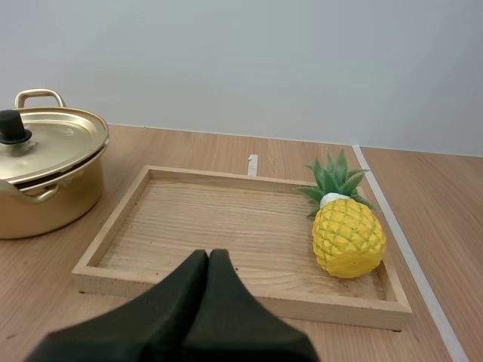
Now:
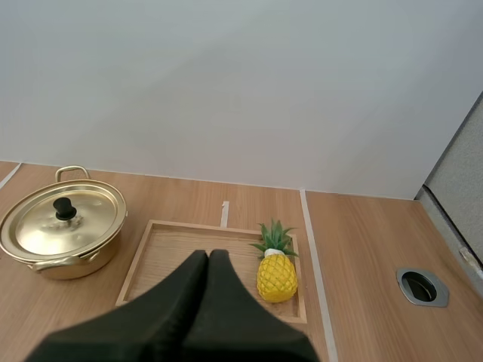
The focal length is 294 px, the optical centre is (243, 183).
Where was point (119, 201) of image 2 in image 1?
[99, 129]
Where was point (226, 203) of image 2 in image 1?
[254, 156]
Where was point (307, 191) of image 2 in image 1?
[362, 147]
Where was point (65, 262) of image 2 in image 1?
out of view
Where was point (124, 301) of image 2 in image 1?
[90, 267]
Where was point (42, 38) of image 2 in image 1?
out of view
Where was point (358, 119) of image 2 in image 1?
[445, 25]
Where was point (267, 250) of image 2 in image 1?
[326, 196]
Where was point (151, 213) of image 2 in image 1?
[150, 165]
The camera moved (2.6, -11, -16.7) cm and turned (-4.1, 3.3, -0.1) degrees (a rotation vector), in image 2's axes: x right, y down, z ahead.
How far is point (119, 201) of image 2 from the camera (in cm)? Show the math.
Match in image 1: (99, 129)
Lens distortion: small
Corrected for the turn = (99, 129) rotated by (4.1, -3.3, 0.1) degrees = (75, 105)
Parallax in y = 105 - 201 = -96 px
Pixels from centre = 105 - 183 = -78 px
Depth = (focal length · move down - pixels from centre · move ahead) / parallax = (294 · (-11) - (-78) · (-16.7)) / (-96) = (-3234 - 1302.6) / (-96) = -4536.6 / (-96) = 47.3 cm
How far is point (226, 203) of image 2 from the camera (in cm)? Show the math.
Match in image 1: (254, 156)
Lens distortion: small
Corrected for the turn = (254, 156) rotated by (4.1, -3.3, 0.1) degrees = (237, 135)
Parallax in y = 135 - 203 = -68 px
Pixels from centre = 135 - 183 = -48 px
Depth = (focal length · move down - pixels from centre · move ahead) / parallax = (294 · (-11) - (-48) · (-16.7)) / (-68) = (-3234 - 801.6) / (-68) = -4035.6 / (-68) = 59.3 cm
